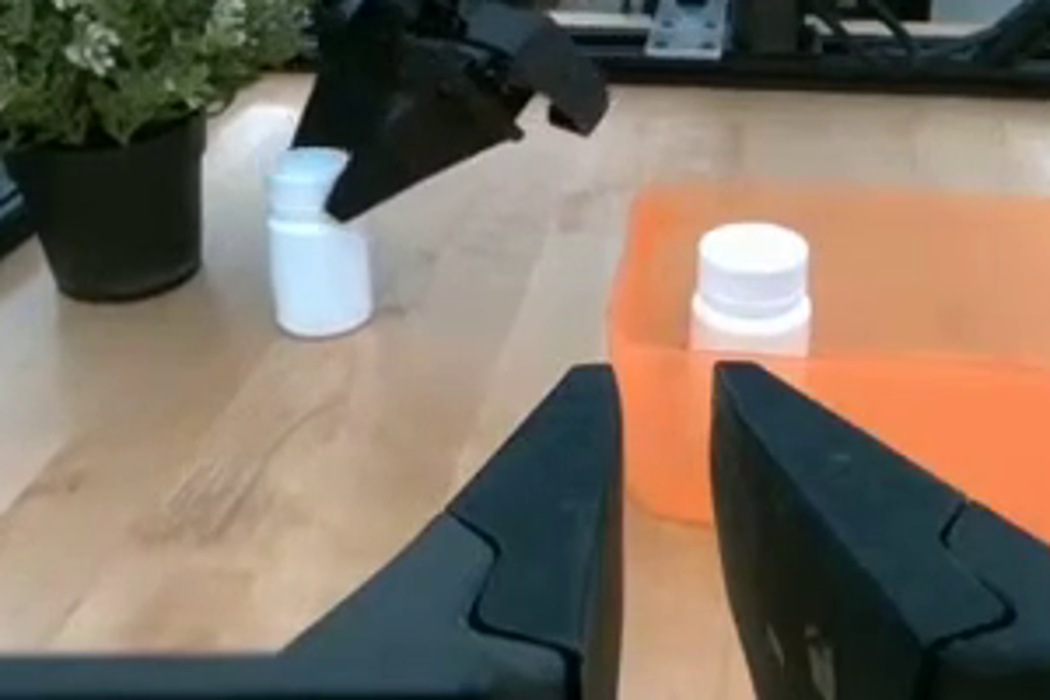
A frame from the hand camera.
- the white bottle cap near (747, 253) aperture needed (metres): 0.033
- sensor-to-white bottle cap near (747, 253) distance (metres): 0.364
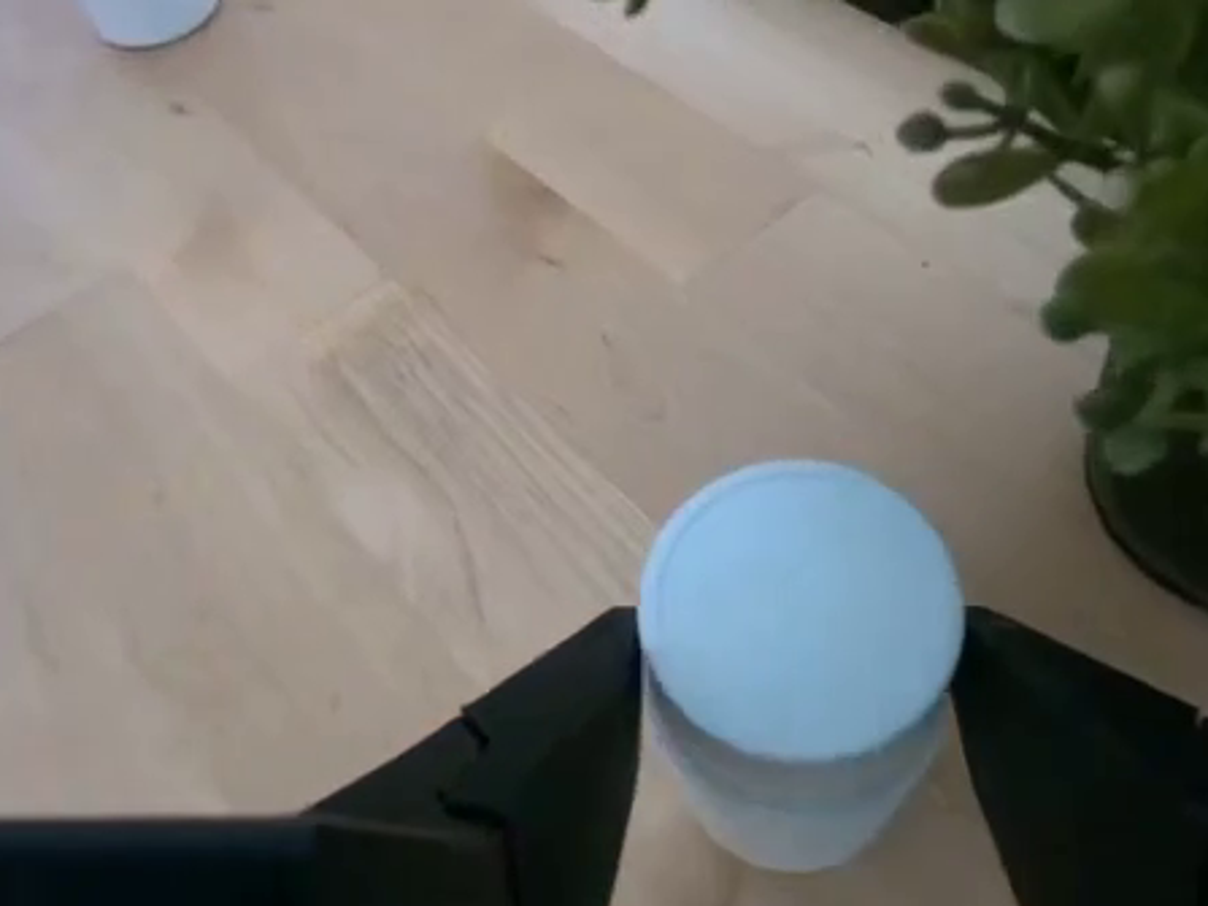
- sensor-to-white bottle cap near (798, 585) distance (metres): 0.097
